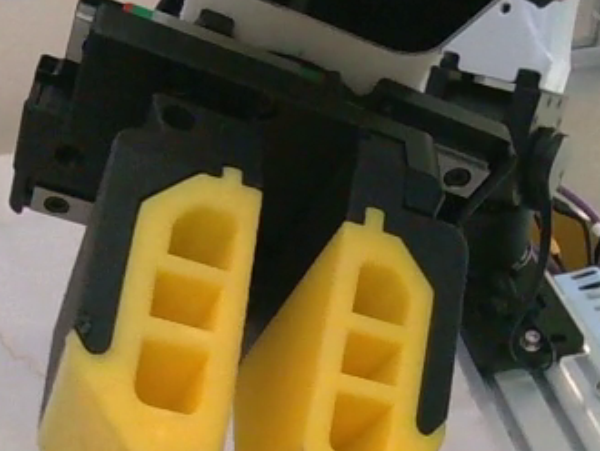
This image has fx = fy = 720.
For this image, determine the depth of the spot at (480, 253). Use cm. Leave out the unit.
46.8
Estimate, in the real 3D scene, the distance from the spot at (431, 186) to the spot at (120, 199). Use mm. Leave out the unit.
60
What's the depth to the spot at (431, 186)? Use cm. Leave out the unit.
14.0
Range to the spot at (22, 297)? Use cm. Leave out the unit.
51.7
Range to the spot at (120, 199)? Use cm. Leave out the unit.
11.3
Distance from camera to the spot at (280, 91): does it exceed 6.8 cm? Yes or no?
yes
